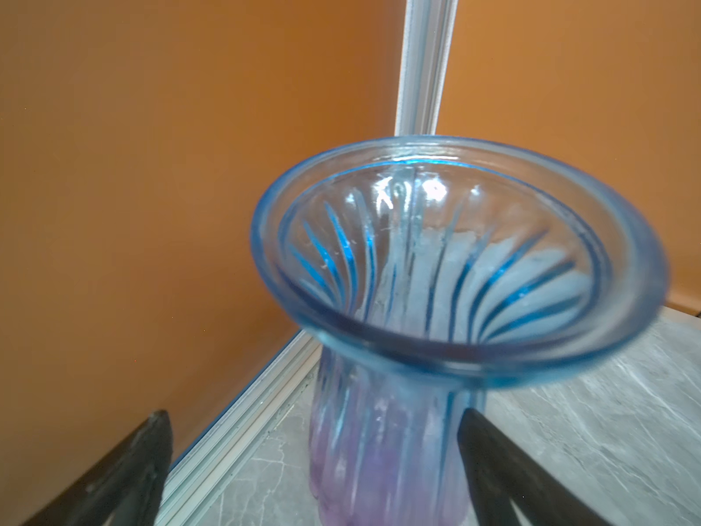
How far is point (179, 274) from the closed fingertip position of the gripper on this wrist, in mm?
157

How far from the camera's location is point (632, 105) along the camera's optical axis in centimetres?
30.9

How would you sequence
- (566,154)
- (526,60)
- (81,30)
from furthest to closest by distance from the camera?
(566,154)
(526,60)
(81,30)

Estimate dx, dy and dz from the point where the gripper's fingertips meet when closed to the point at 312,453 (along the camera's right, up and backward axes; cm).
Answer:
(-2.0, -9.5, -14.5)

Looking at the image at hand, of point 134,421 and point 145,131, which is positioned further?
point 134,421

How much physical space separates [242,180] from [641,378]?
0.38 meters

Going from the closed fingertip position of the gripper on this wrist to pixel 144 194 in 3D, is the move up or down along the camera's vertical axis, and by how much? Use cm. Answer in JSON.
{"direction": "up", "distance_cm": 8.7}

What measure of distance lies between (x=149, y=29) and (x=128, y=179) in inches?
2.86

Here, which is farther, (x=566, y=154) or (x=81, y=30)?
(x=566, y=154)

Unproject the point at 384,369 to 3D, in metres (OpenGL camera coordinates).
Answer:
(0.009, -0.028, -0.086)

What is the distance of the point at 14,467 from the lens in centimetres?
15.0

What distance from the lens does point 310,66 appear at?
235 mm

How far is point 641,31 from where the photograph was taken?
0.28 metres

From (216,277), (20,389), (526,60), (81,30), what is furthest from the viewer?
(526,60)

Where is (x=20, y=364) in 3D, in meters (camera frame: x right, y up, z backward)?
(-0.174, -0.050, -0.136)

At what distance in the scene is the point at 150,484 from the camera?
7.7cm

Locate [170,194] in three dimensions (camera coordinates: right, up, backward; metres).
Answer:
(-0.115, 0.041, -0.174)

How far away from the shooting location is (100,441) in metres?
0.19

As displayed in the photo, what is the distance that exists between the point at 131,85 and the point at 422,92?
330mm

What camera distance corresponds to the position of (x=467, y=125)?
391 mm

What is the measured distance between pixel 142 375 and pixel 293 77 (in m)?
0.24

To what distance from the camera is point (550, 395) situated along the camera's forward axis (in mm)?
281

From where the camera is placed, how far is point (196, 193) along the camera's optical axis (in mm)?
189

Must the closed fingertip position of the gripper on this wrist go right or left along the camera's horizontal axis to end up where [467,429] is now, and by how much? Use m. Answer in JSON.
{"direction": "right", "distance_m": 0.047}

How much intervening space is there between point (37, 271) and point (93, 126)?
0.242 ft

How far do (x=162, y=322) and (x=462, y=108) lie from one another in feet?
1.30

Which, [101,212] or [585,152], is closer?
[101,212]
